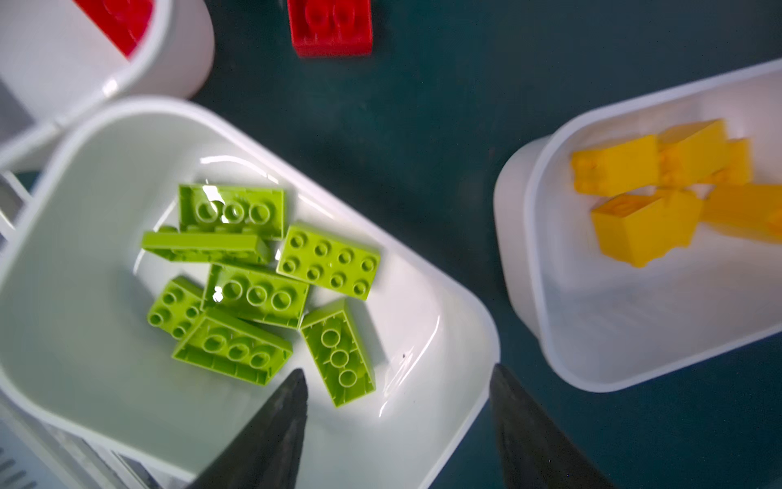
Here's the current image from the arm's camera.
Depth to the green brick at 328,262, please. Roughly is fine. -> Depth: 18 cm.
how long is the thing, the green brick at 328,262
Roughly is fine. -> My estimate is 6 cm.
Ignore everything else; how wide is the green brick at 328,262? Roughly is fine. -> Just about 3 cm.
Estimate, in the real 3D scene, the distance from the yellow bricks at 642,228 to the green brick at 328,262. Roughly is fine. -> roughly 23 cm
What's the depth to the yellow bricks at 642,228? Roughly is fine. -> Roughly 20 cm from the viewpoint.
